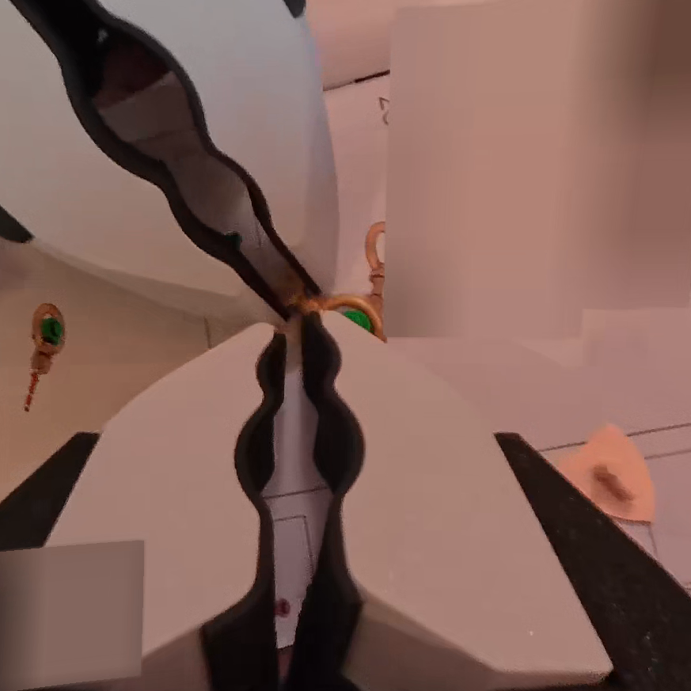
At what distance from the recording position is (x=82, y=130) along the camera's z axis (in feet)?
0.362

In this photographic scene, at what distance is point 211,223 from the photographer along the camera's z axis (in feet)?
0.527

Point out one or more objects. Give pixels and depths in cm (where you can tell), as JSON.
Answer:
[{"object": "green stud", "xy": [356, 318]}, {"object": "booklet", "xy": [615, 375], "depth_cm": 13.9}]

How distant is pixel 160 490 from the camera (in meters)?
0.082

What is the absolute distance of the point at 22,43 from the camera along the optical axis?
0.102m

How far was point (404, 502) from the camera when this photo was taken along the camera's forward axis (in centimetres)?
8.3
